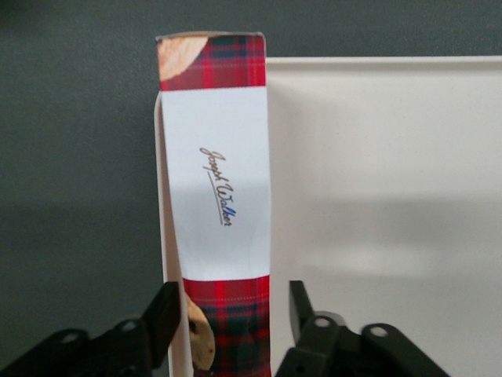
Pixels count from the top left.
I'd like the distance from the camera to the box @ (216, 197).
Options: 0.069 meters | 0.191 meters | 0.115 meters
0.115 meters

For the fingers to point straight at the box @ (216, 197), how much horizontal and vertical travel is needed?
Options: 0.002 meters left, 0.058 meters up | 0.002 meters left, 0.058 meters down
0.002 meters left, 0.058 meters up

